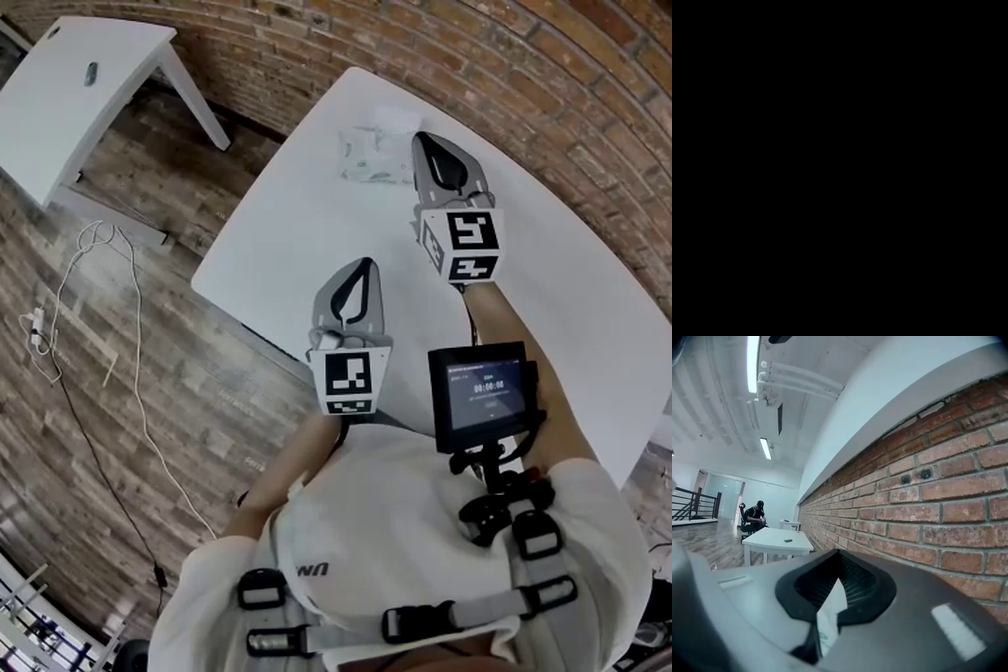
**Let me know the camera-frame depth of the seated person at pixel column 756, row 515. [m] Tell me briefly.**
I'd say 2.32 m.

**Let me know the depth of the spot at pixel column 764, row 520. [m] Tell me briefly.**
I'd say 2.45 m.

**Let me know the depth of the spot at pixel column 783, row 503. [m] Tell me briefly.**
I'd say 3.84 m.

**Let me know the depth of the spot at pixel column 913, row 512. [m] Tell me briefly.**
I'd say 0.26 m.

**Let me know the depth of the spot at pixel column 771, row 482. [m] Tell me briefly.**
I'd say 3.66 m.

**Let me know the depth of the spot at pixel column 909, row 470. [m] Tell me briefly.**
I'd say 0.28 m.

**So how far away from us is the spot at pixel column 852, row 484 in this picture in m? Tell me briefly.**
It's roughly 0.60 m from the lens.

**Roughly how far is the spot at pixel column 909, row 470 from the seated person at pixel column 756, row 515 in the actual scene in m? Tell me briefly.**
Around 3.34 m, point to point.

